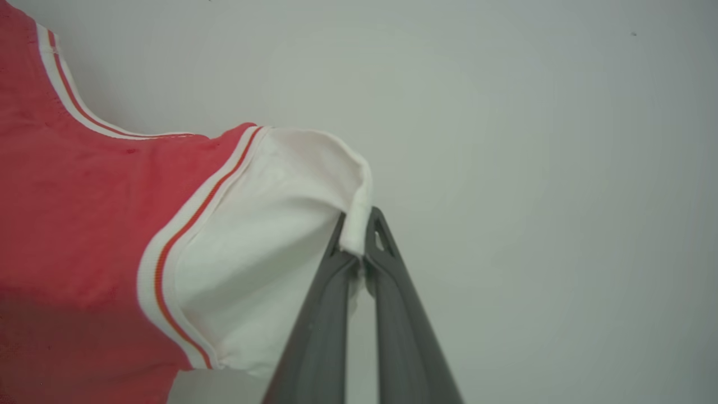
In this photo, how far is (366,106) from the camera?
24.1 centimetres

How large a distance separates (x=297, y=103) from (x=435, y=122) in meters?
0.123

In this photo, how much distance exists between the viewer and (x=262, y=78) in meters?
0.239

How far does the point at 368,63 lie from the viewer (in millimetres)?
235

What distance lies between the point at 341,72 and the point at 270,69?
62 millimetres

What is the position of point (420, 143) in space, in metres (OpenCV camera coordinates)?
(0.057, -0.051, 0.247)

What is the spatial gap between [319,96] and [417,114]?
88 millimetres

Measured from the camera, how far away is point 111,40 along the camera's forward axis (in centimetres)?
23.3

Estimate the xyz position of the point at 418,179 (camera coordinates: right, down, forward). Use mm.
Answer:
(56, -19, 254)

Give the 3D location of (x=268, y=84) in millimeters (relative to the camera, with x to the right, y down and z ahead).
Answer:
(-78, -101, 239)

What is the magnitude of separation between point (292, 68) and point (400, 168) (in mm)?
129

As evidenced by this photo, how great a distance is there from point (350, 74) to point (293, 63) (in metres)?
0.051

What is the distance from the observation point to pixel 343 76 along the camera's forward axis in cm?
23.7

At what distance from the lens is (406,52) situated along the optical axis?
233 millimetres

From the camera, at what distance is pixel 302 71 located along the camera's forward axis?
0.777ft

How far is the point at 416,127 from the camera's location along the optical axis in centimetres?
24.4

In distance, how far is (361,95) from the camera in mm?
240

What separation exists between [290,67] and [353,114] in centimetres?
6.7
